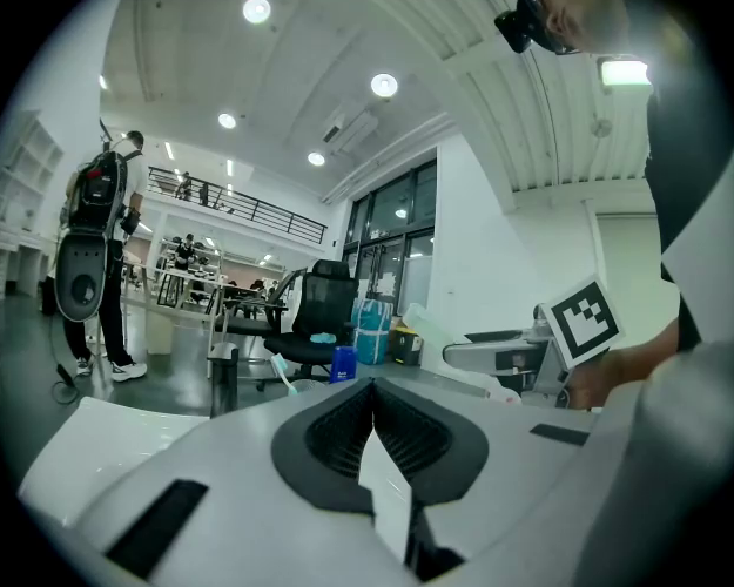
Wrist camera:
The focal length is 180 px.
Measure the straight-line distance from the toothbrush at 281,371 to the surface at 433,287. ~2.69 metres
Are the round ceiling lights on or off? On
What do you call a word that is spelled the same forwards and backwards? A palindrome
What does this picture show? A wide-angle view from a gripper in a bright, white-walled indoor workspace, with a black office chair, a toothbrush, a person wearing a large backpack-like device, and a square black-and-white marker on the right.
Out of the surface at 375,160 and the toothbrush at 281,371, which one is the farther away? the surface at 375,160
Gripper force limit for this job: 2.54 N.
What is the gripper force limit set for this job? The gripper force limit is 2.54 N.
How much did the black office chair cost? Can't tell from the photo.
